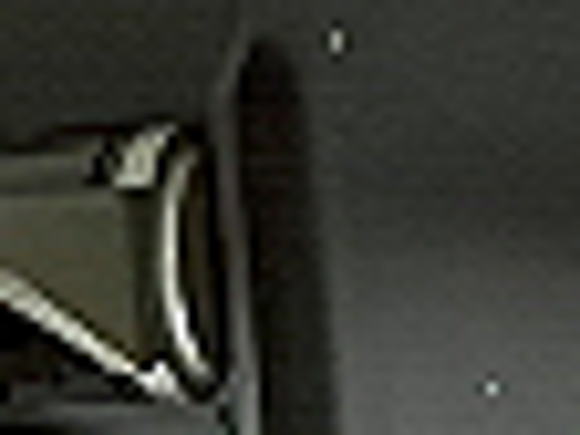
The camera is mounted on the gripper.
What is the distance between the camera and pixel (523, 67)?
42.9 cm.
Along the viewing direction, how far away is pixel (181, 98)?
48.9 cm.
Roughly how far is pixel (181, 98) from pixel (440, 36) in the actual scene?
13.4 cm.
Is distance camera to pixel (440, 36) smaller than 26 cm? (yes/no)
No.
